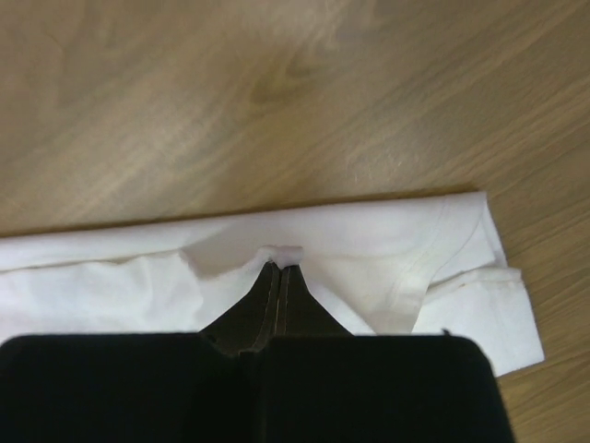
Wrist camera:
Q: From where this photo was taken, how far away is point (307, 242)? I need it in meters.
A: 0.217
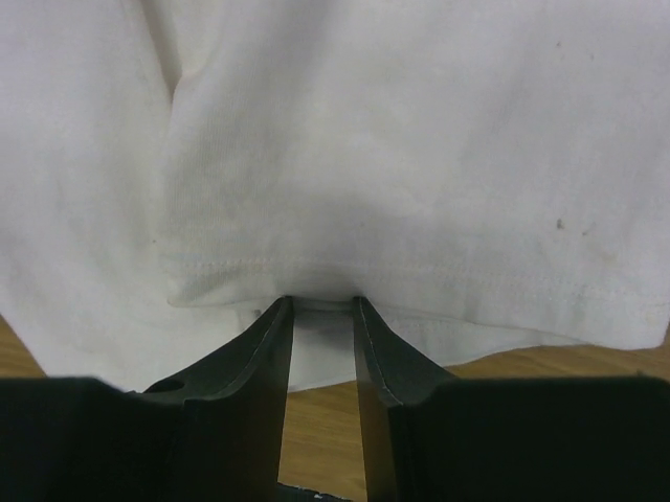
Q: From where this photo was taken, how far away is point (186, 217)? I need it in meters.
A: 0.141
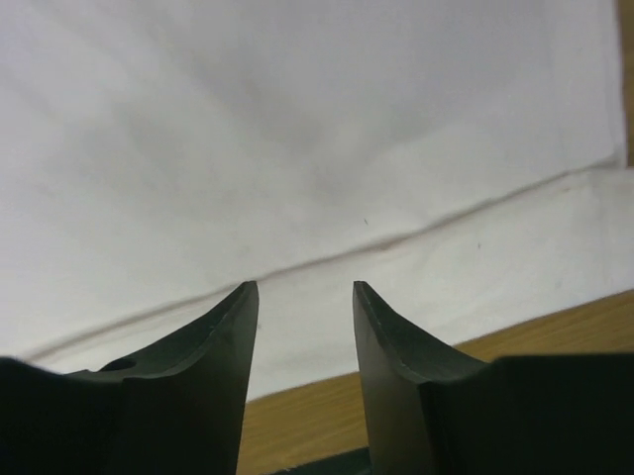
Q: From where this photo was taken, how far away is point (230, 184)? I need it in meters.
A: 0.187
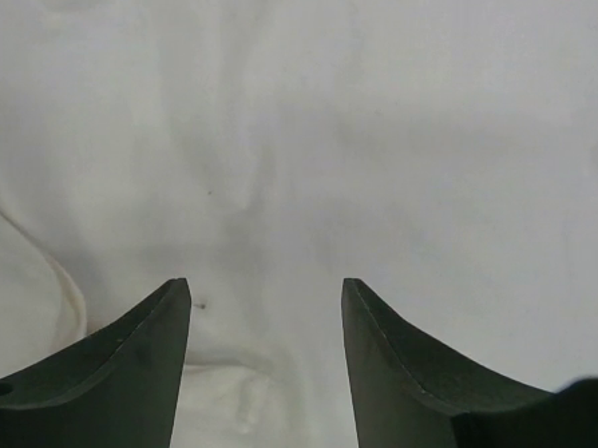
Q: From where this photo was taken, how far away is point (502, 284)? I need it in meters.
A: 0.263
